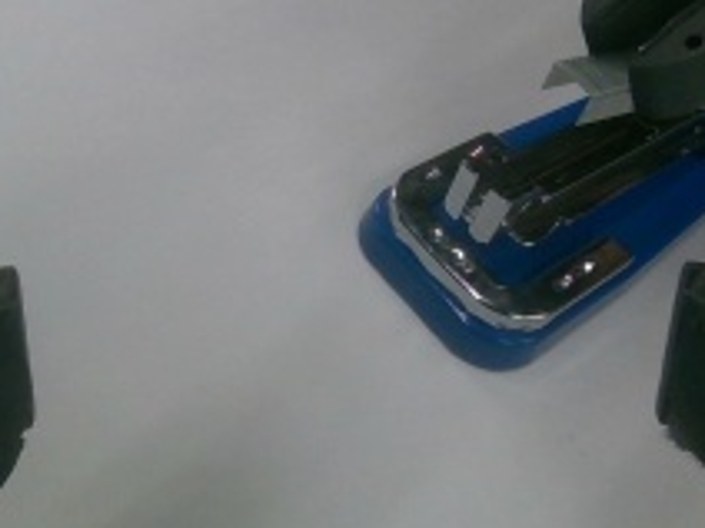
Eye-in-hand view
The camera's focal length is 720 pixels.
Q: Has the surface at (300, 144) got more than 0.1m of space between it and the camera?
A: yes
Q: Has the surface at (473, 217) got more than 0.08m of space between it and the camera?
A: yes
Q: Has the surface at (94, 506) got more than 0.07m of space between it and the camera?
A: yes
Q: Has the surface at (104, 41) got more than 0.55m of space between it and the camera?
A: no
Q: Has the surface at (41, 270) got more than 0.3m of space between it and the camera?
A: no
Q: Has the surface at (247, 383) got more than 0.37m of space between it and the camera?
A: no
